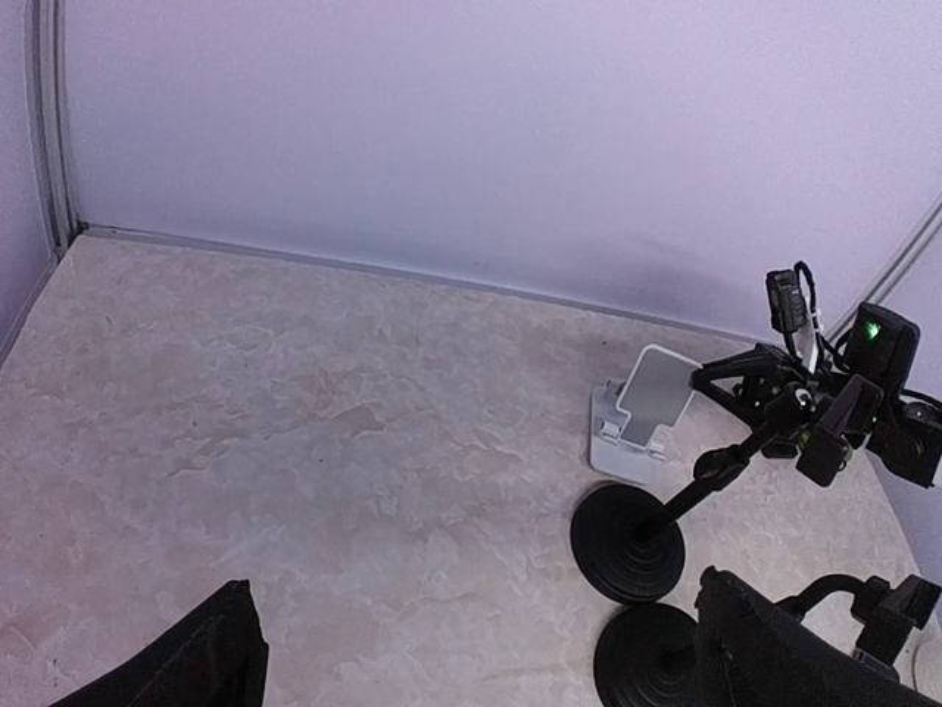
- do i go right to grab the white folding stand at (x=629, y=408)? Format: JSON
- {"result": true}
- Under 200 millimeters from my fingertips to the black round-base phone stand at (x=629, y=566)? Format: JSON
- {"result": false}
